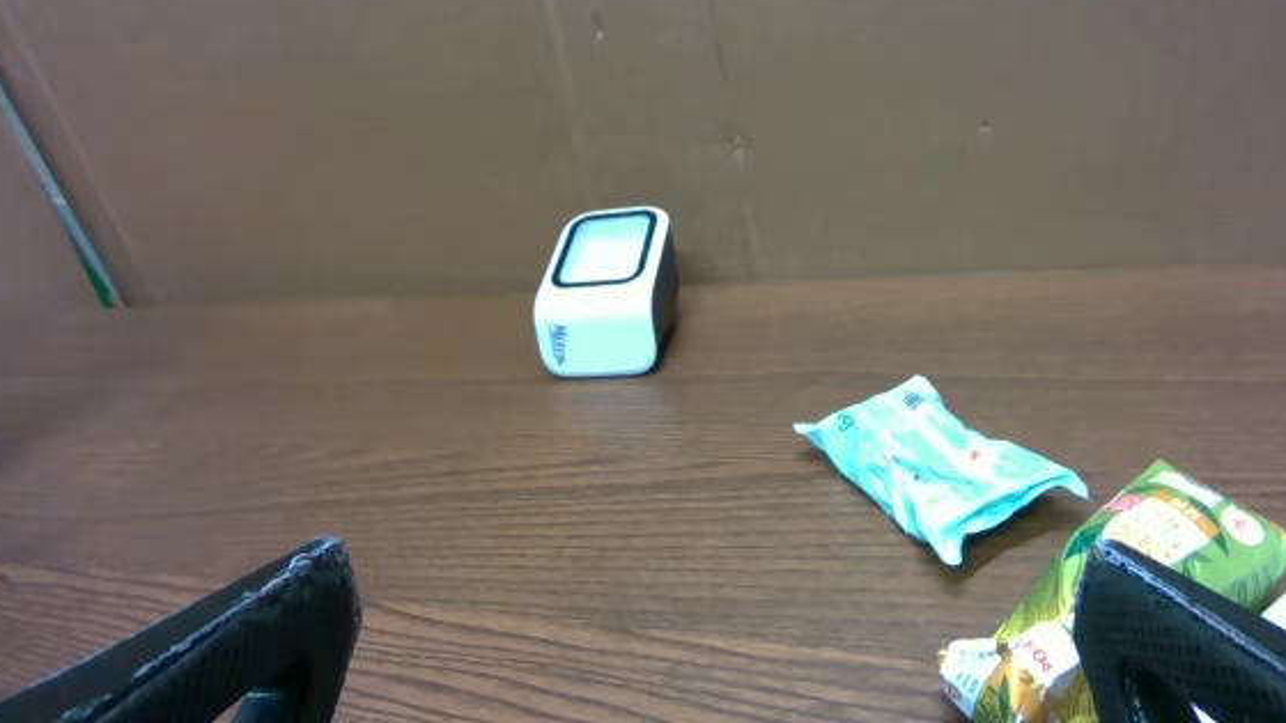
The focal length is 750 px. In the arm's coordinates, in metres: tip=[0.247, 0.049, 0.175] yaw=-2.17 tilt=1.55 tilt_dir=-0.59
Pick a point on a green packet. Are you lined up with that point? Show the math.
Green packet: pixel (1011, 673)
Spot straight below the gripper: below the picture
Offset right in the picture ≈ 0.072 m
Offset up in the picture ≈ 0.092 m
Picture right, in the arm's axes = (cos(yaw), sin(yaw)) = (cos(-2.17), sin(-2.17)) = (-0.564, -0.826)
Picture up, in the arm's axes = (-sin(yaw), cos(yaw)) = (0.826, -0.564)
Move = offset right × picture right + offset up × picture up = 0.072 × (-0.564, -0.826) + 0.092 × (0.826, -0.564) = (0.035, -0.111) m
Goal = tip + move = (0.247, 0.049) + (0.035, -0.111) = (0.282, -0.062) m
Distance to move = √(0.035² + (-0.111)²) = 0.116 m
Lined up (within 0.02 m)? 0.116 ≥ 0.02, so no
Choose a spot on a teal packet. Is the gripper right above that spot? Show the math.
Teal packet: pixel (951, 480)
Spot straight below the gripper: below the picture
Offset right in the picture ≈ 0.086 m
Offset up in the picture ≈ 0.210 m
Picture right, in the arm's axes = (cos(yaw), sin(yaw)) = (cos(-2.17), sin(-2.17)) = (-0.564, -0.826)
Picture up, in the arm's axes = (-sin(yaw), cos(yaw)) = (0.826, -0.564)
Move = offset right × picture right + offset up × picture up = 0.086 × (-0.564, -0.826) + 0.210 × (0.826, -0.564) = (0.125, -0.189) m
Goal = tip + move = (0.247, 0.049) + (0.125, -0.189) = (0.372, -0.140) m
Distance to move = √(0.125² + (-0.189)²) = 0.227 m
Lined up (within 0.02 m)? 0.227 ≥ 0.02, so no
